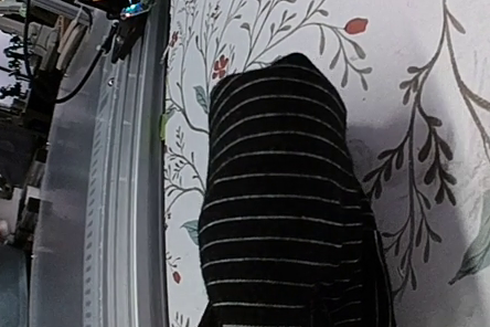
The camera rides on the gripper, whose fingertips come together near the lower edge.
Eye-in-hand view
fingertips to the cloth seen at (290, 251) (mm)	30
